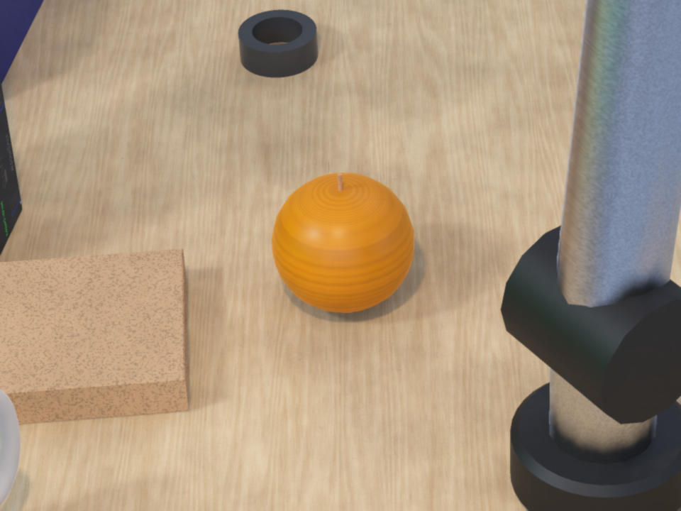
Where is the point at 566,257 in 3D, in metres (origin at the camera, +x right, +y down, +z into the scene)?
(0.101, 0.001, 0.980)

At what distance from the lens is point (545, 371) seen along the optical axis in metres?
1.14

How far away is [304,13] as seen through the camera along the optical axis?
56.11 inches

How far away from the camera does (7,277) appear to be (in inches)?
46.66

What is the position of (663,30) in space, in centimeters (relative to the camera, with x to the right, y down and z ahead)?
(13.2, -9.2, 89.5)

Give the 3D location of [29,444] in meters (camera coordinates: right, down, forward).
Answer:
(-0.159, 0.096, 1.114)

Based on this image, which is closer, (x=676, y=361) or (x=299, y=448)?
(x=676, y=361)

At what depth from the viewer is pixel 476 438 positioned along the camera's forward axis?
1.10m

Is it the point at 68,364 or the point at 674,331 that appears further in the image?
the point at 68,364

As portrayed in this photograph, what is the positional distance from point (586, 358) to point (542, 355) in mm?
37

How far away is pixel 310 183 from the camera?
3.830 ft

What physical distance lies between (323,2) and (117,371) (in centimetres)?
40.1

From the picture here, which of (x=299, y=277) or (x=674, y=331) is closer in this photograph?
(x=674, y=331)

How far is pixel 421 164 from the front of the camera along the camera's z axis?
4.229ft

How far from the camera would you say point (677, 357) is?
3.266 ft

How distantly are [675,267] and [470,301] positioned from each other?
116 millimetres

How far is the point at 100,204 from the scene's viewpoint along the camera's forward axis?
1.27 meters

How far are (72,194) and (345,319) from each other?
201 millimetres

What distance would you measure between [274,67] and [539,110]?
0.17m

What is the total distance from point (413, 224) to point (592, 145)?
0.32 metres

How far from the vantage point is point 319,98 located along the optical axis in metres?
1.35
